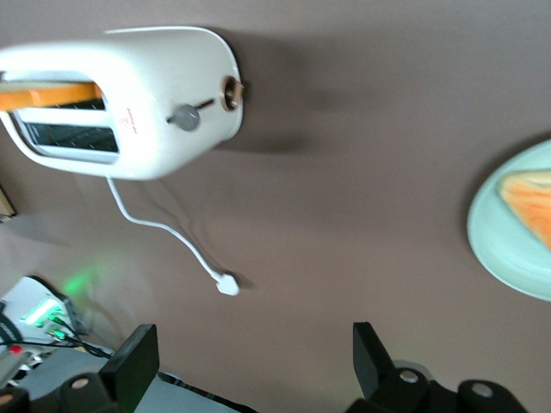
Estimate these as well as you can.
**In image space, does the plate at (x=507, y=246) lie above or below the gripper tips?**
above

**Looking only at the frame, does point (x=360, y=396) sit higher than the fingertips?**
no

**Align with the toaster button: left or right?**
left

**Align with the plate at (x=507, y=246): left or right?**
right

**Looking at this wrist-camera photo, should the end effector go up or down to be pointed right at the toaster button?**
up

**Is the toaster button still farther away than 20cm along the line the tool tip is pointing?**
no

